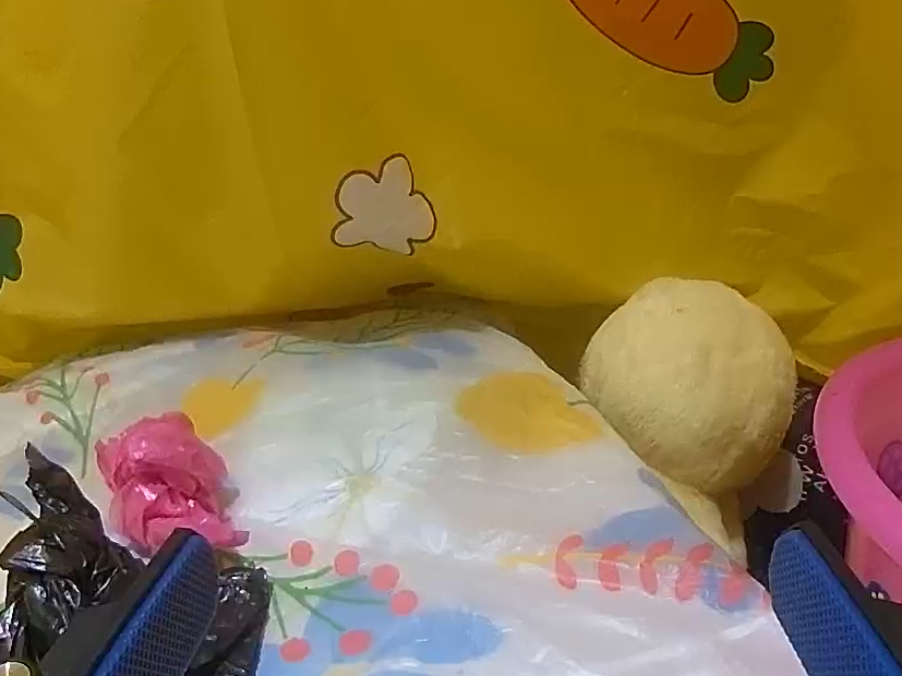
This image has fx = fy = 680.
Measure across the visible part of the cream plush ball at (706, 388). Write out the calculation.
Physical size ~ 14.1 cm
Edges: (627, 299), (774, 465)
Size in pixels = sqrt((774 - 627)**2 + (465 - 299)**2) = 222 px
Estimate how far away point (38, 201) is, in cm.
37.4
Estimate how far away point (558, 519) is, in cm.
28.1
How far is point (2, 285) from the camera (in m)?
0.403
